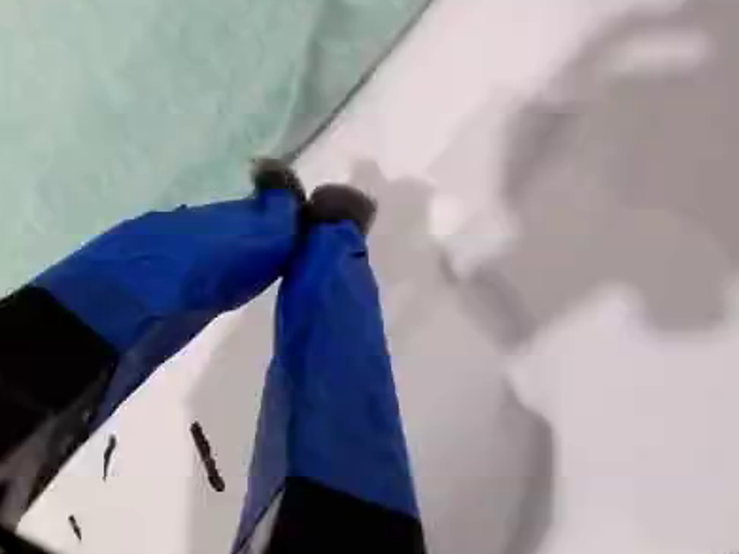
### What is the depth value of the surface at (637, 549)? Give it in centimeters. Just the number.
20.8

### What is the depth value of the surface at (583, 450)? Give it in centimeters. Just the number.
21.2

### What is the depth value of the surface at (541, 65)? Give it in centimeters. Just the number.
21.7

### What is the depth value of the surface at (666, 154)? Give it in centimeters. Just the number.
20.8

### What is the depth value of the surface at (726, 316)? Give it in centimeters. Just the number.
20.4

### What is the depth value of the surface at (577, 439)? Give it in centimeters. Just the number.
21.2

